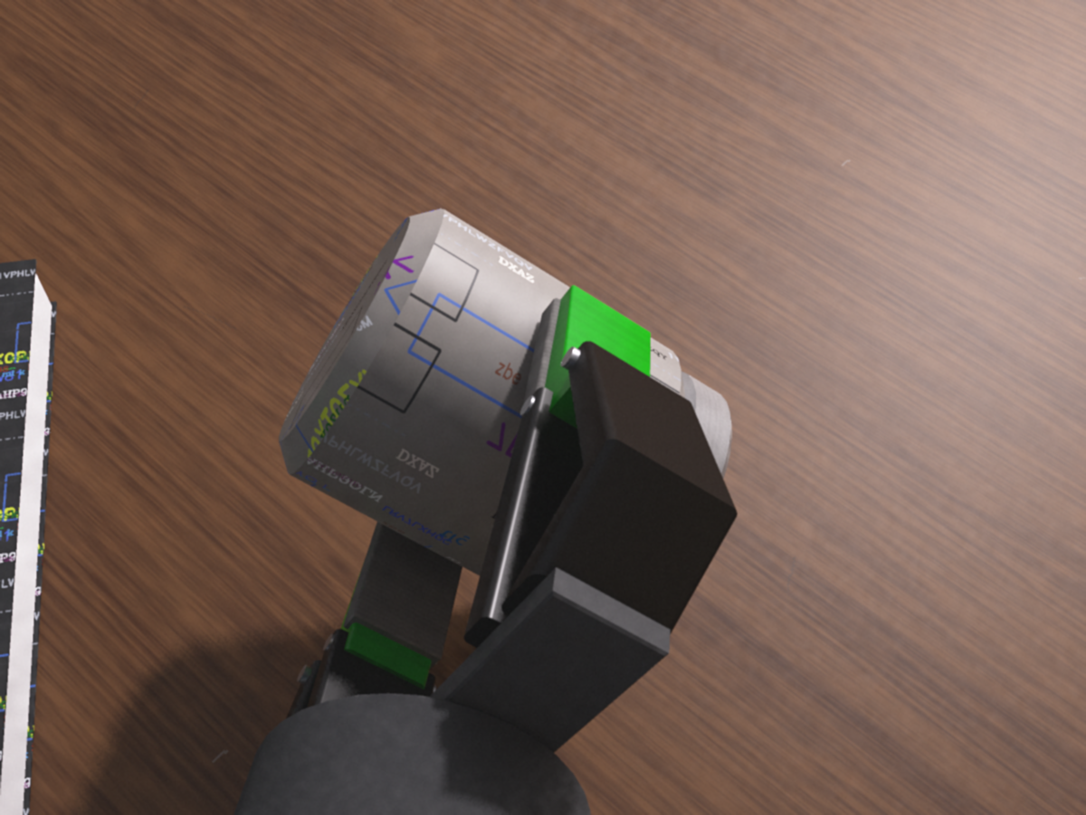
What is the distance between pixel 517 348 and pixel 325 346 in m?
0.07

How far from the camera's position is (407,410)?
26.6 cm

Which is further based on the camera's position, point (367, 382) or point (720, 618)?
point (720, 618)

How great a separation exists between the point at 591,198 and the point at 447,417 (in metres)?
0.22

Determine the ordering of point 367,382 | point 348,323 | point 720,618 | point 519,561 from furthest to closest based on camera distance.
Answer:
point 720,618
point 348,323
point 367,382
point 519,561

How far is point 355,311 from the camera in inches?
11.58

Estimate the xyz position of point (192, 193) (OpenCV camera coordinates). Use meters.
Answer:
(-0.136, -0.083, 0.461)

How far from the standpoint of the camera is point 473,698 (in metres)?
0.20

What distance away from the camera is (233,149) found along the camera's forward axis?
1.559 feet

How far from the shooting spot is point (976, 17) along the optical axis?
0.54 metres

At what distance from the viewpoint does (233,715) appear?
0.34 meters

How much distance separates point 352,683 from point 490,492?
56 mm

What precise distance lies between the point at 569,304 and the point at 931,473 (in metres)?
0.19

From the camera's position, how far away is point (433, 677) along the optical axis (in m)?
0.30

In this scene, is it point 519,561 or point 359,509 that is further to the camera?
point 359,509

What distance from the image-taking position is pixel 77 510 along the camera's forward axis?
1.247 ft

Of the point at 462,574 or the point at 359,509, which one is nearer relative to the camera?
the point at 359,509

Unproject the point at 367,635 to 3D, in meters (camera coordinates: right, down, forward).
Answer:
(-0.043, 0.056, 0.292)

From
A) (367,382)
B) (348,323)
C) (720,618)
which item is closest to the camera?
(367,382)

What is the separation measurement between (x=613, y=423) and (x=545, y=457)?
0.112 feet

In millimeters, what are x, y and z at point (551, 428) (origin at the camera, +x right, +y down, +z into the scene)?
(2, 4, 233)

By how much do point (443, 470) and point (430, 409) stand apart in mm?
15

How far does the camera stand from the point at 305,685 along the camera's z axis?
0.29m
